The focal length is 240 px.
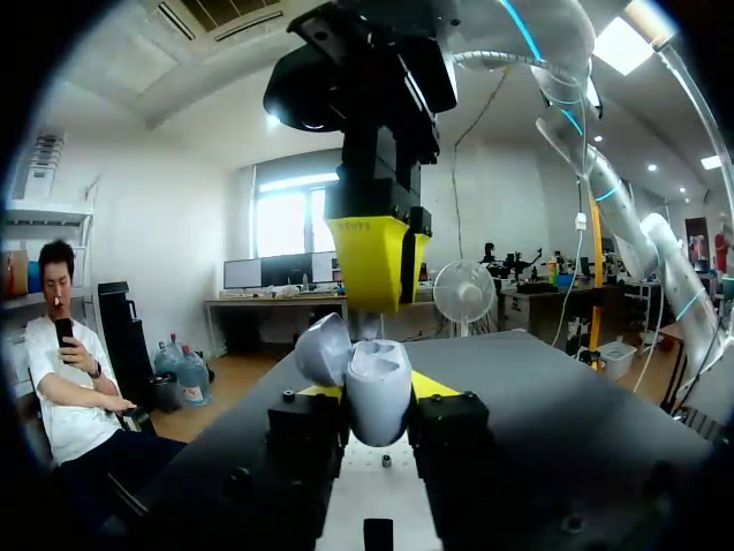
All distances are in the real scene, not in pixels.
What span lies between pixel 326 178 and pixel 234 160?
134.8cm

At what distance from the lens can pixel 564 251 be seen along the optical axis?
2341 mm

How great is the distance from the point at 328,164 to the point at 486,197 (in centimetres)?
202.5

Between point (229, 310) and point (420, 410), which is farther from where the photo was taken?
point (229, 310)

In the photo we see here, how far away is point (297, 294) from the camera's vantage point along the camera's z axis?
231.4 cm

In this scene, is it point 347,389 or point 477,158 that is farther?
point 477,158

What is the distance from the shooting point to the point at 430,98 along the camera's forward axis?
0.107m

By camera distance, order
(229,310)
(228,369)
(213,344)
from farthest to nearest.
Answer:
(229,310), (213,344), (228,369)

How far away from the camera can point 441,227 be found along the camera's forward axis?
2.687 metres

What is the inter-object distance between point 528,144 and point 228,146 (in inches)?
152.38

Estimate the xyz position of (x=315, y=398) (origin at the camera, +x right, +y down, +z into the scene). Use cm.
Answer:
(-2.0, 4.6, 8.2)

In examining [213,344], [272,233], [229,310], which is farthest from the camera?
[272,233]

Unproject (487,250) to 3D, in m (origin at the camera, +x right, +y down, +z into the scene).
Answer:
(1.043, -0.219, 1.908)

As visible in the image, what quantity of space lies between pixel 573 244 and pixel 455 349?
10.061ft

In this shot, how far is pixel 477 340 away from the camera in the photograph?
610 mm

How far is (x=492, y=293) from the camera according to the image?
112.4 centimetres

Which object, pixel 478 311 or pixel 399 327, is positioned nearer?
pixel 478 311

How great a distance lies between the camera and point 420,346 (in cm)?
62.4

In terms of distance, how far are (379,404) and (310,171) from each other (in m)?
3.284

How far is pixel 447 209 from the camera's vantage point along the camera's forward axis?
8.726 feet

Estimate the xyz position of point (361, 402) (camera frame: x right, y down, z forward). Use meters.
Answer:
(-0.003, 0.049, 0.084)

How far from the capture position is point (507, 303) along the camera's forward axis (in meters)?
1.543

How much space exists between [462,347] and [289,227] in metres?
2.955
